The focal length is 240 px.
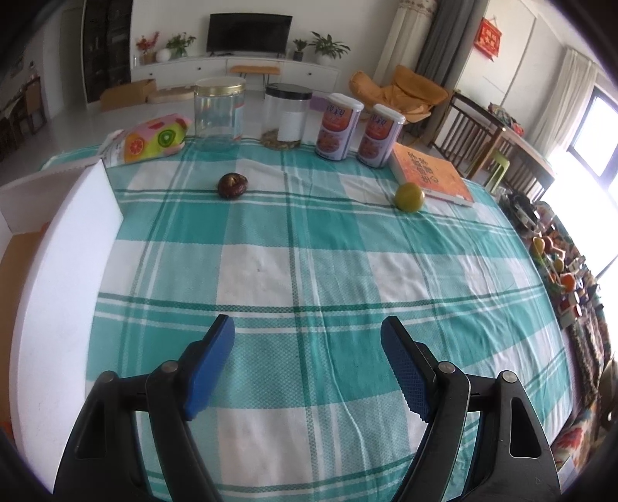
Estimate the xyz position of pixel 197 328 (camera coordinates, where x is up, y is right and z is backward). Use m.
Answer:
(-0.069, -0.102, -0.200)

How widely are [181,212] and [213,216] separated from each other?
46mm

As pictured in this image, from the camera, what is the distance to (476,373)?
0.218 meters

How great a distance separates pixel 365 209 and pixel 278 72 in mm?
2272

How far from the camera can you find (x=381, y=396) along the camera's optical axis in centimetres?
19.3

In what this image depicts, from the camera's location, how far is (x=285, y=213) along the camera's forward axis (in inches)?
12.24

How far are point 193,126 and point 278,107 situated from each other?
0.212m

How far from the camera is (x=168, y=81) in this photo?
5.709 ft

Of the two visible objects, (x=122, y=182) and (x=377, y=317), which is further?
(x=122, y=182)

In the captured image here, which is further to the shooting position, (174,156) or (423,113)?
(423,113)

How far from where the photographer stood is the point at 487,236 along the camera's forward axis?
400 mm

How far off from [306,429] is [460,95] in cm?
244.8

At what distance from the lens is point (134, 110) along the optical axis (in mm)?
1550

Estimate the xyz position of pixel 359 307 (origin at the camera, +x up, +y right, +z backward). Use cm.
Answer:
(-5.6, 5.7, -24.8)

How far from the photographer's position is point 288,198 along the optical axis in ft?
1.080

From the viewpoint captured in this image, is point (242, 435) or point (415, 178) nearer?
point (242, 435)

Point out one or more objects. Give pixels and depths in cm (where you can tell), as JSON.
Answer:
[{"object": "dark brown fruit", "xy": [231, 185], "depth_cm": 29.8}, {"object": "white box", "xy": [58, 270]}, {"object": "orange book", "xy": [432, 173], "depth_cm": 43.9}, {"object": "yellow-green fruit", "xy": [409, 197], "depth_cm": 34.7}]

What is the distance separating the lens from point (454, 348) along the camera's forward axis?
0.237 metres
